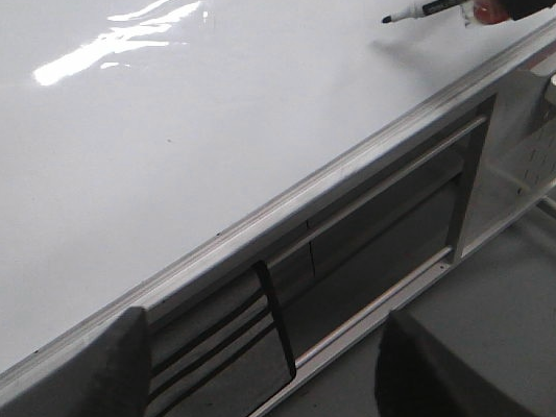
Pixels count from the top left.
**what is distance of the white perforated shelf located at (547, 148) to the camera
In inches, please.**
It's about 29.2 inches away.

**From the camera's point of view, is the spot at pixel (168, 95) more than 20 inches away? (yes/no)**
no

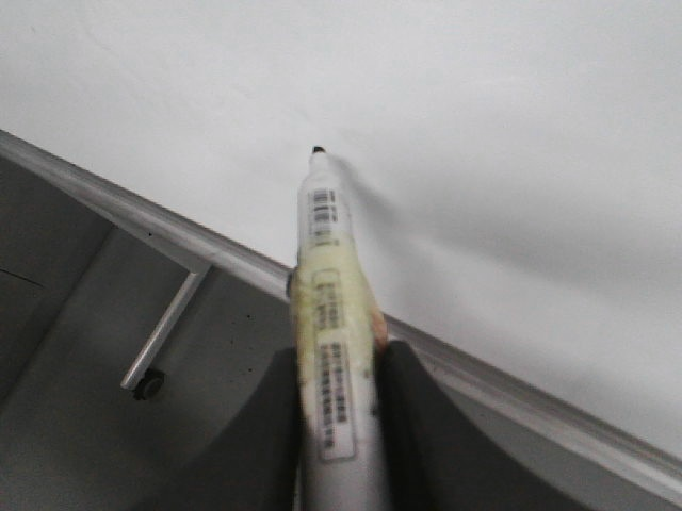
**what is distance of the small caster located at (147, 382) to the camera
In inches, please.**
It's about 44.3 inches away.

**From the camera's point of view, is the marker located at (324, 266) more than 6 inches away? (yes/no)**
no

